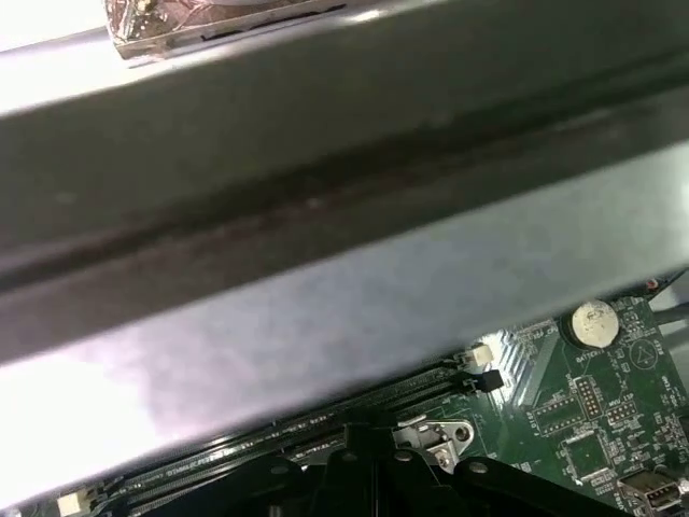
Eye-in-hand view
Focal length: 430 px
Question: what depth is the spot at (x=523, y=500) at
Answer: 0.095 m.

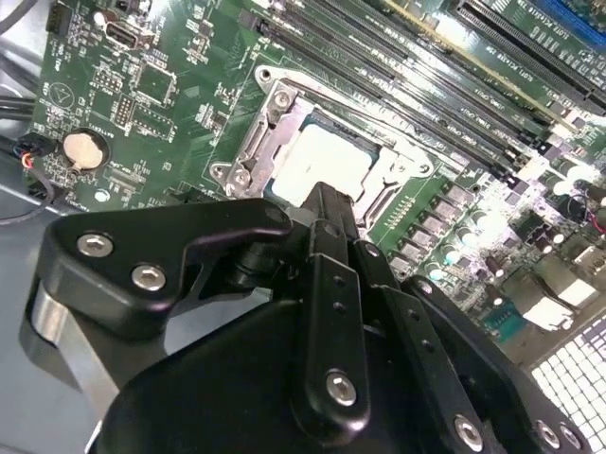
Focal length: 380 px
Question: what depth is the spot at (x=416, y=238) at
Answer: 0.215 m.

